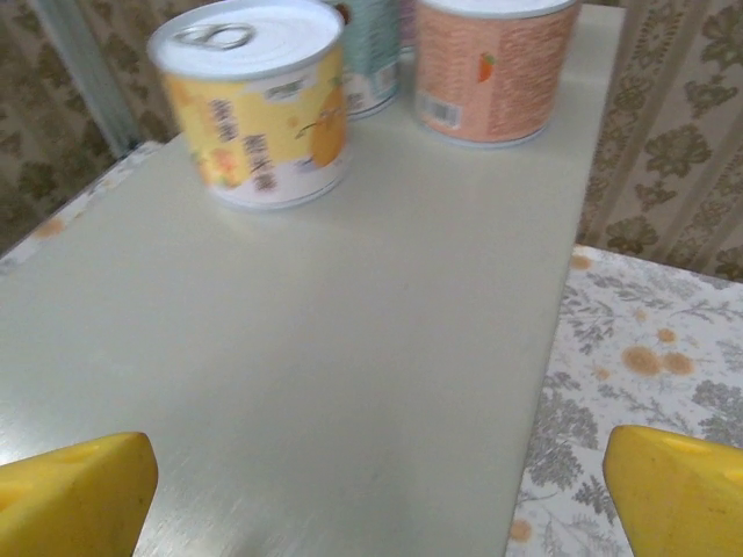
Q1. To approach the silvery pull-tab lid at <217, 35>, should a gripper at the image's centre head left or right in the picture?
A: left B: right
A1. A

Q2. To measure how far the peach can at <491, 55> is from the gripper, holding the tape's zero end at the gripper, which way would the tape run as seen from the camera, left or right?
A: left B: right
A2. B

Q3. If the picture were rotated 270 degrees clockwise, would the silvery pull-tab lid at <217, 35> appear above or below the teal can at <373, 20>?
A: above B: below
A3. B

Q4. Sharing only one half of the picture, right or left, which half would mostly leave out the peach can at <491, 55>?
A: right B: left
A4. B

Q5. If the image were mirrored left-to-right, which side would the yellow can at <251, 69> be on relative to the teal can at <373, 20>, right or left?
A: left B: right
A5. B

